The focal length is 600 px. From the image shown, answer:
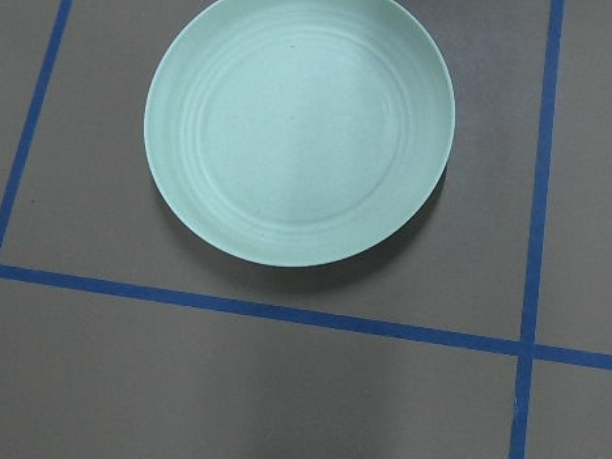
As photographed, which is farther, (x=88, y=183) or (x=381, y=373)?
(x=88, y=183)

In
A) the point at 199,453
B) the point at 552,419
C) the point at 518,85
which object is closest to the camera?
the point at 552,419

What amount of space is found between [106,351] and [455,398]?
10.08 inches

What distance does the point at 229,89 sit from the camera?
0.48 meters

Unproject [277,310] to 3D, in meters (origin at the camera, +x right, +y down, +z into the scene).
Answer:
(-0.020, 0.060, 0.444)

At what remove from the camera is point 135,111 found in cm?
49.8

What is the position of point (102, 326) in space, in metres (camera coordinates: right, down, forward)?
(-0.152, 0.073, 0.458)

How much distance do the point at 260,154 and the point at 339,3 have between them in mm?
137

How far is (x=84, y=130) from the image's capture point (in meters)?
0.50

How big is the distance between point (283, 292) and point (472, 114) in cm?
19.8

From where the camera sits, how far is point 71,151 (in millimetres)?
497

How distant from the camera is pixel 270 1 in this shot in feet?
1.59

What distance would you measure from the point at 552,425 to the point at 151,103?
0.37 meters

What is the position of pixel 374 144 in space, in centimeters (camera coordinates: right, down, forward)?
(5.2, -6.5, 45.8)

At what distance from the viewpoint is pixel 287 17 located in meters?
0.49

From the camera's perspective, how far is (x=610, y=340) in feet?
1.34

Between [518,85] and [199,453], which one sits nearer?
[199,453]

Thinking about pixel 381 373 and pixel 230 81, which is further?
pixel 230 81

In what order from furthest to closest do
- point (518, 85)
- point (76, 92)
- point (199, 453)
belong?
point (76, 92), point (518, 85), point (199, 453)

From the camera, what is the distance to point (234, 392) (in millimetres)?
434

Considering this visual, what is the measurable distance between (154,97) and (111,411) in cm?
23.5

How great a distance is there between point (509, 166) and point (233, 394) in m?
0.26

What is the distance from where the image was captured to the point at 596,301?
1.361 feet
